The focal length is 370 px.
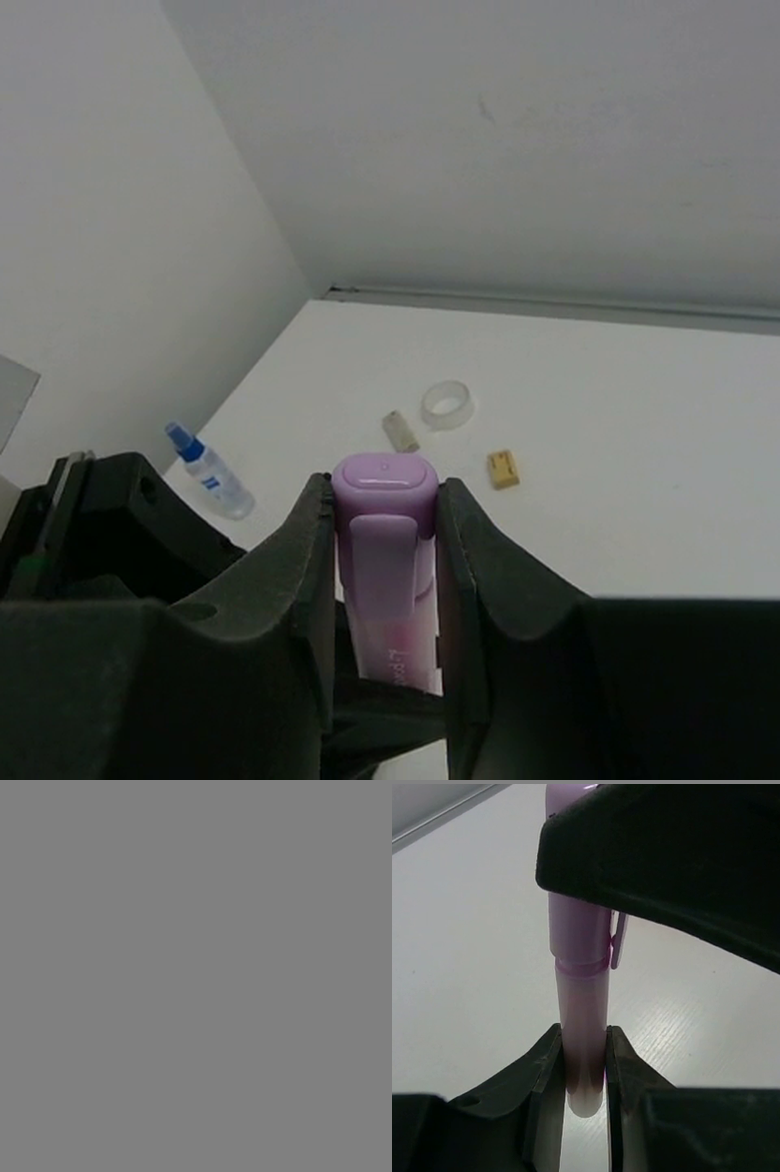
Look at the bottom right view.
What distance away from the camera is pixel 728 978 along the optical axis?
454 millimetres

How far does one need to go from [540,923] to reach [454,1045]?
0.613 feet

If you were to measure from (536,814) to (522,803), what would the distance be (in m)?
0.04

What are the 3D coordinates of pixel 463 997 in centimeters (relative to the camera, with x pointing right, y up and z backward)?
(-14.2, -2.3, -43.1)

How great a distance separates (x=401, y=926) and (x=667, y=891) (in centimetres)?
48.8

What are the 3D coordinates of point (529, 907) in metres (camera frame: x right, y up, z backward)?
(-0.076, 0.095, -0.499)

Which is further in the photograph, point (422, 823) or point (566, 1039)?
point (422, 823)

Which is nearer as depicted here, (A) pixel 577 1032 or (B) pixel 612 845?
(B) pixel 612 845

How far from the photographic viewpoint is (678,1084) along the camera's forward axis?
386mm

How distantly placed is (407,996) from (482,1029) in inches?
3.94

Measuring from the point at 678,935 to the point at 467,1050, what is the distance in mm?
298

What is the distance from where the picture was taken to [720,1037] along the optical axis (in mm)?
414

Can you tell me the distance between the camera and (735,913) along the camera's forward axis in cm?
6.0

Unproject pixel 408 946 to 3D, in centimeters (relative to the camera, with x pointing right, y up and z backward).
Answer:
(-22.1, 3.9, -46.4)

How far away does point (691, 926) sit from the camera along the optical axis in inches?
2.49

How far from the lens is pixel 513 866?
0.54 metres

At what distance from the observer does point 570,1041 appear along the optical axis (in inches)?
4.42

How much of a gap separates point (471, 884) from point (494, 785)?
0.778ft

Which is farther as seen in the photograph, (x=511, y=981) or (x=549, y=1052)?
(x=511, y=981)

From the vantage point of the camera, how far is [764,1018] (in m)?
0.43

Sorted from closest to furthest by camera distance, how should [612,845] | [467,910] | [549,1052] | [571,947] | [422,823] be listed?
[612,845]
[571,947]
[549,1052]
[467,910]
[422,823]

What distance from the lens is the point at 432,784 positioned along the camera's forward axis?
0.60 meters

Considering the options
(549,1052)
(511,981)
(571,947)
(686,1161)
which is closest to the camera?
(686,1161)
